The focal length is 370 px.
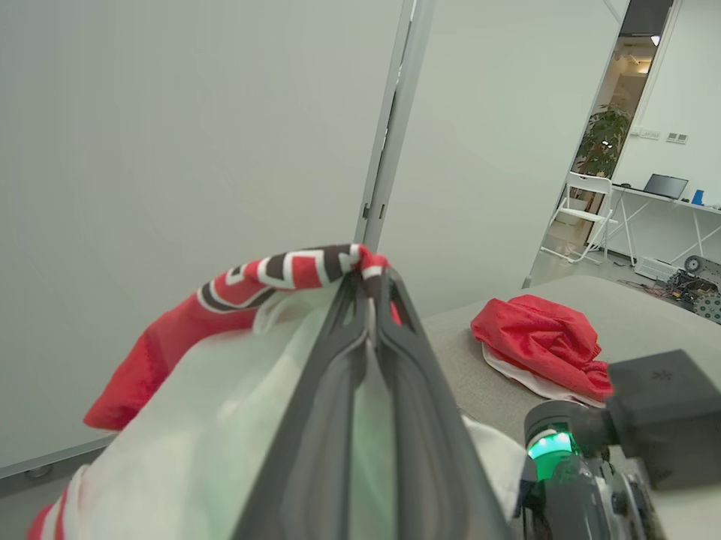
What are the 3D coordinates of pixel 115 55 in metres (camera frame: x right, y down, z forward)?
(-0.291, -0.256, 0.416)

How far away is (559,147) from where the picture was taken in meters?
1.300

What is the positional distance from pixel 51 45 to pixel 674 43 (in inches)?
171.29

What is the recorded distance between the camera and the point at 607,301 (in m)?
0.948

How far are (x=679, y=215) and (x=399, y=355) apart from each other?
4.190 meters

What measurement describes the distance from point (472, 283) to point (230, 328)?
1225 mm

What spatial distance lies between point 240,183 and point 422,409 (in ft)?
1.916

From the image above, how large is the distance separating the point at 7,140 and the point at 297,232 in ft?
1.387

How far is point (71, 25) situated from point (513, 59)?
0.945m

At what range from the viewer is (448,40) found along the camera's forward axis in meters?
0.760

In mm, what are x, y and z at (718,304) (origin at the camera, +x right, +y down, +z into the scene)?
(2366, 228, 2333)

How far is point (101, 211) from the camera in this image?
1.559 ft

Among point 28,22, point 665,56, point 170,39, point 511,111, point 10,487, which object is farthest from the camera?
point 665,56

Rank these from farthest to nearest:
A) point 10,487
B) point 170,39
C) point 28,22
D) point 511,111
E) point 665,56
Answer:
1. point 665,56
2. point 511,111
3. point 10,487
4. point 170,39
5. point 28,22

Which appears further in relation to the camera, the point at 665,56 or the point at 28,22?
the point at 665,56

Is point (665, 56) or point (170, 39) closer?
point (170, 39)

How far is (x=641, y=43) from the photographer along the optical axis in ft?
10.792

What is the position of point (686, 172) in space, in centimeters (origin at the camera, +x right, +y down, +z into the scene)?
(281.0, -83.8, 303.4)

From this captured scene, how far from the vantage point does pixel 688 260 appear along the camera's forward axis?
9.019 ft

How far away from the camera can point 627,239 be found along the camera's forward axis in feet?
11.528

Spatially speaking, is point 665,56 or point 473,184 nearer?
point 473,184

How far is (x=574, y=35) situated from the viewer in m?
1.077

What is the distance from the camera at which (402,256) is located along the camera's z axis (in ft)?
3.109
